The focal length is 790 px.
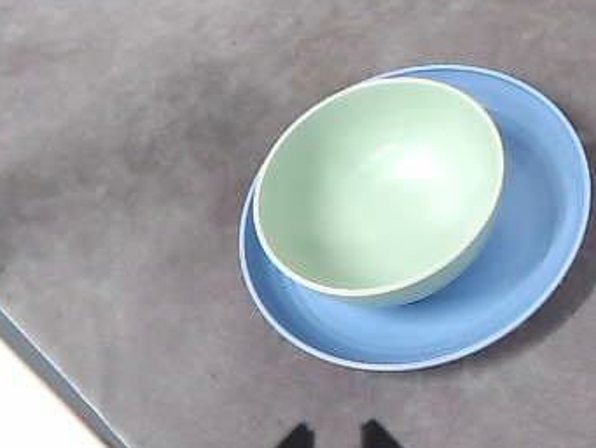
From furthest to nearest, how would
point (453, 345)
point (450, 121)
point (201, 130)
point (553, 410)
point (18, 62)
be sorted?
point (18, 62) > point (201, 130) > point (450, 121) > point (453, 345) > point (553, 410)

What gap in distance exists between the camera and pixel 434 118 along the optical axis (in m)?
0.44

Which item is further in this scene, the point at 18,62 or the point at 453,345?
the point at 18,62

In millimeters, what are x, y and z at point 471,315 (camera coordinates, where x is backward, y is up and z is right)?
(-406, -48, 90)

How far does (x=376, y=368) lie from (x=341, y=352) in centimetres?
2.8

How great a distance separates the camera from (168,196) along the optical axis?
0.54 meters

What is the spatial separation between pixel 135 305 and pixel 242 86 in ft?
0.58

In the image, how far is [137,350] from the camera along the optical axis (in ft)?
1.57

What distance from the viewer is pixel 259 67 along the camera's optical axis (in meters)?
0.57

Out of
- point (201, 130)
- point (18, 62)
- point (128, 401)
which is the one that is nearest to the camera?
point (128, 401)

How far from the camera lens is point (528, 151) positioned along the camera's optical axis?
438 millimetres

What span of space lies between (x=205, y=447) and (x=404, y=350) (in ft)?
0.40

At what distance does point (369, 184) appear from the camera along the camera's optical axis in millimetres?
464

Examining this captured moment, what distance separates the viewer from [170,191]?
0.54 meters

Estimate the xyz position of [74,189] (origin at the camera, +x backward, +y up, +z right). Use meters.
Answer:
(-0.573, 0.024, -0.159)

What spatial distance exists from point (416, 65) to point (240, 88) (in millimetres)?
128

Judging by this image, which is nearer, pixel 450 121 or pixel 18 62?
pixel 450 121

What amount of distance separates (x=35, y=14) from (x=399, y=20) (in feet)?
1.10

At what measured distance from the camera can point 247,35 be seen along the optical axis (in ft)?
1.95

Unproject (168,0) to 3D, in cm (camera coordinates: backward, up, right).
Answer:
(-65.0, 17.9, -10.4)

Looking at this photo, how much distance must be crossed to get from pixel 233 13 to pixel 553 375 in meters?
0.38

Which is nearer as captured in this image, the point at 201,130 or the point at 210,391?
the point at 210,391

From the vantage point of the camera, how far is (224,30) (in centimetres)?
60.8
